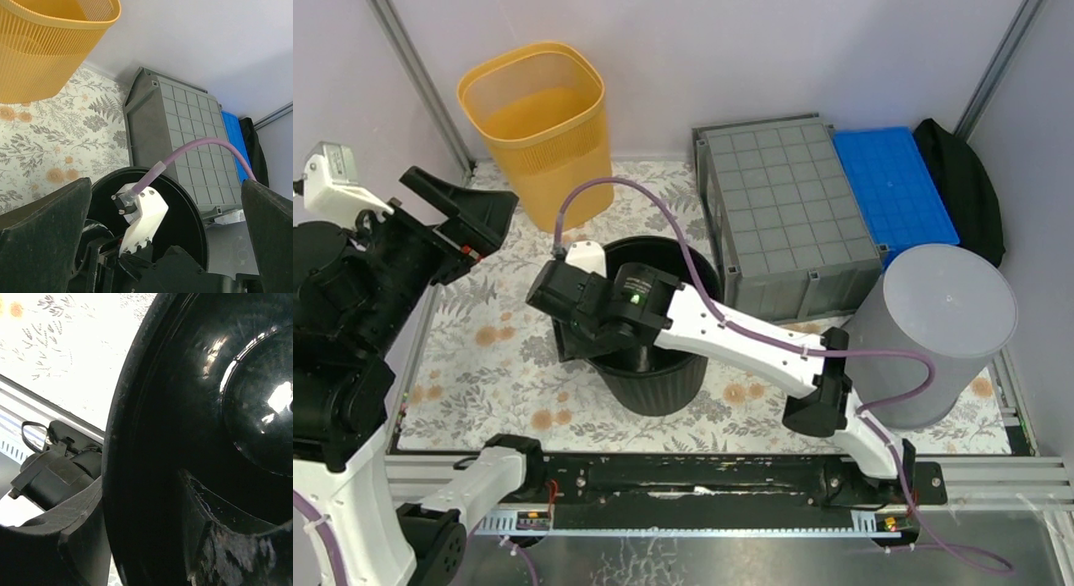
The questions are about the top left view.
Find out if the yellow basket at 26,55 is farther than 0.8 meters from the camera no
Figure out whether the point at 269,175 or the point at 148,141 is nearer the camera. That's the point at 148,141.
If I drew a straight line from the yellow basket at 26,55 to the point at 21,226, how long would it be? I get 0.480 meters.
